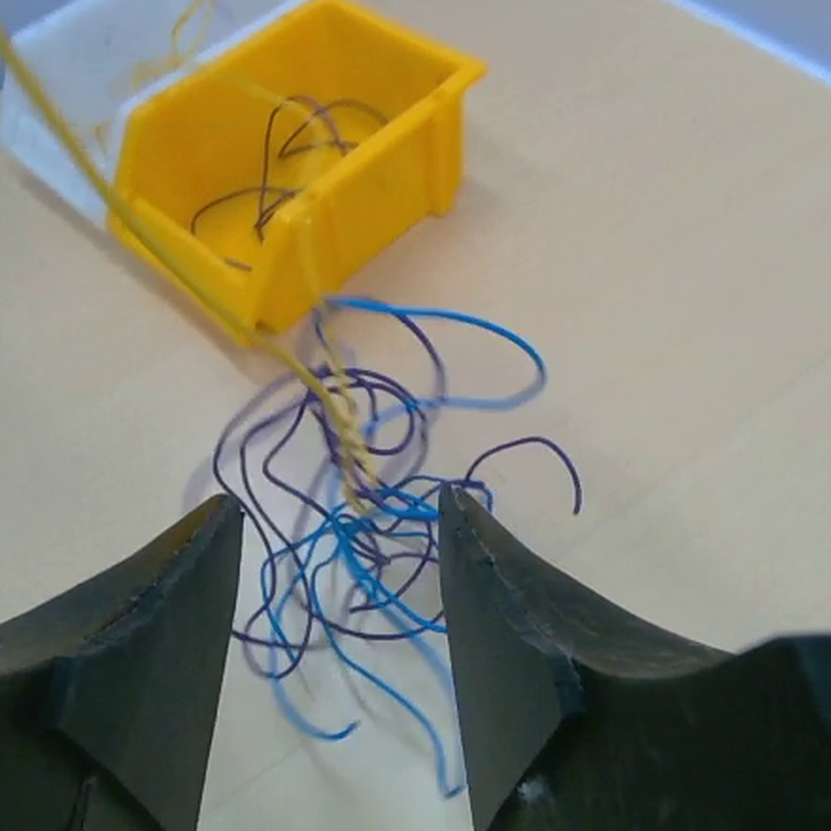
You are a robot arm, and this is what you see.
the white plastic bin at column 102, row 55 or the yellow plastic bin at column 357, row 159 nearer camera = yellow plastic bin
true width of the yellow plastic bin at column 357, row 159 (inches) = 6.8
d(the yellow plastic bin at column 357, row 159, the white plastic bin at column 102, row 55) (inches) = 8.5
